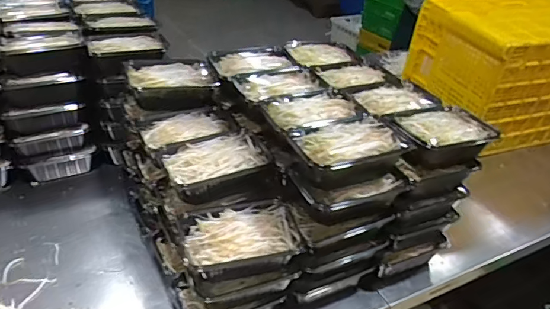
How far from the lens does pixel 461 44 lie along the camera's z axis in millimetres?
1181

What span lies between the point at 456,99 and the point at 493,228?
0.567 m

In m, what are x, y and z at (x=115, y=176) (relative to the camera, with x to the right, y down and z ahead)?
(-0.394, 0.055, 1.126)

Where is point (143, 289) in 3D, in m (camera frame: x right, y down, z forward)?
(-0.246, 0.252, 0.851)

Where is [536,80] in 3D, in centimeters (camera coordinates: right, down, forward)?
(68.6, -19.5, 119.6)

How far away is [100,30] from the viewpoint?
110.1 centimetres

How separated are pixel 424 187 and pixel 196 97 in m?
0.469

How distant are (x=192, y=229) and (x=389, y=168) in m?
0.344

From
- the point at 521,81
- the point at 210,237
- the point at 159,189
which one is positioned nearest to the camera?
the point at 210,237

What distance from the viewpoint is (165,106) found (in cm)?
89.6

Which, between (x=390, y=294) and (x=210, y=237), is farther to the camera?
(x=390, y=294)

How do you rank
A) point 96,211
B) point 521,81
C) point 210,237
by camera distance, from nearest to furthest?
point 210,237, point 96,211, point 521,81

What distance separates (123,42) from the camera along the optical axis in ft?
3.477

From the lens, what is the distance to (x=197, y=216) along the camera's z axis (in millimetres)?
735

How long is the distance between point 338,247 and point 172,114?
1.357 feet

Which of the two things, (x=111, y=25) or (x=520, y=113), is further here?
(x=520, y=113)

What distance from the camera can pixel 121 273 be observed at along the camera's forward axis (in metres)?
0.881

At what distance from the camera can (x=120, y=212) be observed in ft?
3.424

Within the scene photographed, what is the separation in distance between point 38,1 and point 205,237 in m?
0.941

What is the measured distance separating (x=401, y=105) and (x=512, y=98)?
1.835 ft

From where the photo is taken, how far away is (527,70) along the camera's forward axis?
116.6 cm

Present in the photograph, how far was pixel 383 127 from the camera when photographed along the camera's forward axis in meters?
0.764

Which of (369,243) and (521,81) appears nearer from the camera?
(369,243)
